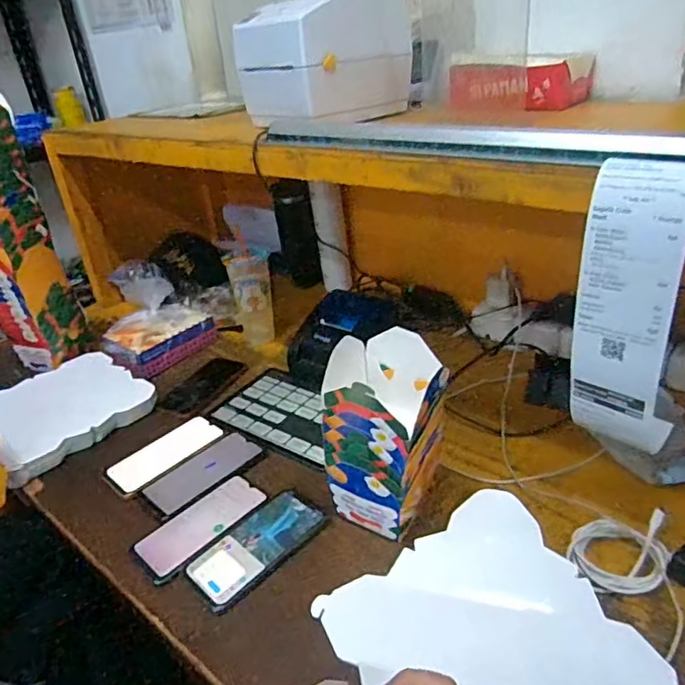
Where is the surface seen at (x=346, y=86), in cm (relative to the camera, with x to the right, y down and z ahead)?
(0.5, -35.5, 77.2)

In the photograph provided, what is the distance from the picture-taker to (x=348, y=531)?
26.00 inches

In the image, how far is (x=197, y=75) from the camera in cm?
138.5

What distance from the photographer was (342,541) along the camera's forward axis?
0.649m

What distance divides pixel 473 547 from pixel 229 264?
64.6 cm

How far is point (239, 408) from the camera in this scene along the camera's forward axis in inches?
35.27

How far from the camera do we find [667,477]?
661 millimetres

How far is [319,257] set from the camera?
1241 millimetres

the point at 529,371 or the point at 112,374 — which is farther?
the point at 112,374

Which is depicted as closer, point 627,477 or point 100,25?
point 627,477

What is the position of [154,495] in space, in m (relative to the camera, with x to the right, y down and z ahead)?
(-0.251, 0.205, 0.745)

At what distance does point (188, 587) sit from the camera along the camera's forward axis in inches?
24.04

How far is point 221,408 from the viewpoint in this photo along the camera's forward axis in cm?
89.6

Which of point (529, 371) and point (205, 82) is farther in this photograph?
point (205, 82)

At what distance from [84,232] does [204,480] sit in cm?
74.6

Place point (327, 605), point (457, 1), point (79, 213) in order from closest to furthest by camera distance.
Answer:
point (327, 605) → point (457, 1) → point (79, 213)

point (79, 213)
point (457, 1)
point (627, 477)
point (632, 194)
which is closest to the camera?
point (632, 194)

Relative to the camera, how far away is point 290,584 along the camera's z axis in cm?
60.6

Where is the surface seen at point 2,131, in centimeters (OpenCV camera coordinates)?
(-52.5, -32.5, 86.1)

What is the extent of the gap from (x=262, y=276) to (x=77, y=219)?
0.490m

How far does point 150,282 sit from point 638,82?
862 millimetres

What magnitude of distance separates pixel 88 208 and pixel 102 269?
140mm

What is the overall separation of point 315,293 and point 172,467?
599 mm
